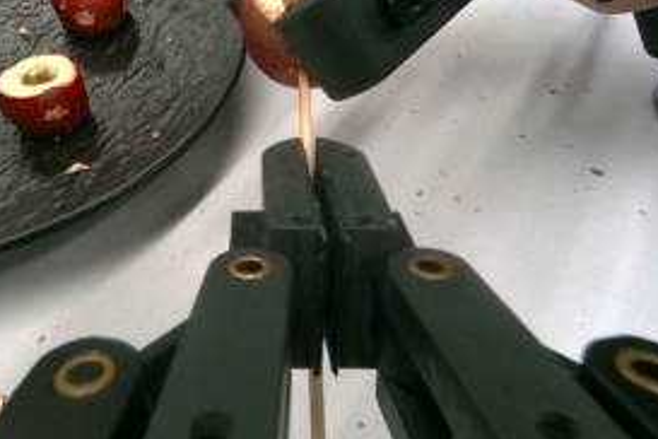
What's the actual width across the fruit seen at (39, 92) (centimeters)? -> 2.7
Along the viewing direction, how far away is the thin wooden skewer seen at (302, 80) (centimeters)? -> 10.9
